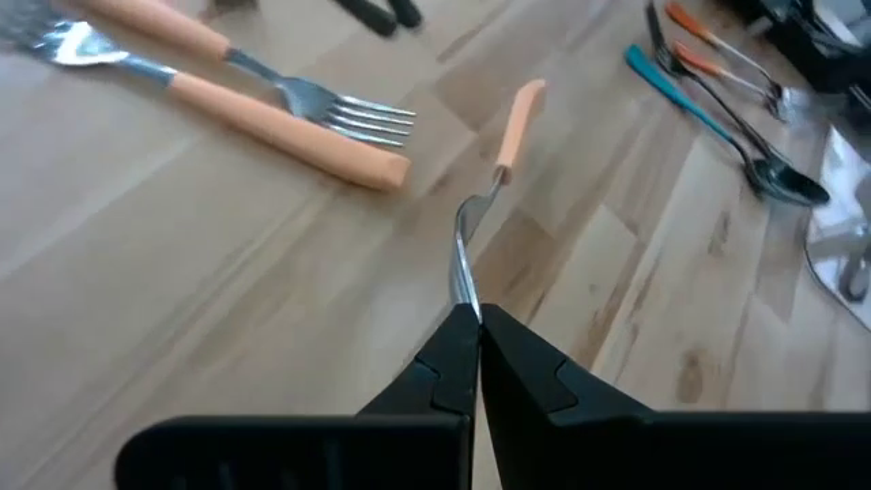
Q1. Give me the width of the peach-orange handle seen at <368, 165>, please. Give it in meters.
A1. 0.016 meters.

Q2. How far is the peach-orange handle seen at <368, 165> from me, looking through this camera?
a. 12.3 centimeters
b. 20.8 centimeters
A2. b

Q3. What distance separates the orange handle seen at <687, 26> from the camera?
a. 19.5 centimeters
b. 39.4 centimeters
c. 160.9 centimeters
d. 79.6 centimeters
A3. b

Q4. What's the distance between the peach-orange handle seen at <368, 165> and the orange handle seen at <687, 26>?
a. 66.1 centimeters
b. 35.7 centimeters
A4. b

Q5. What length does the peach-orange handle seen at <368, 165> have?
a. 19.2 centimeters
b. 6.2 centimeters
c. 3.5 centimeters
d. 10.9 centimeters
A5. d

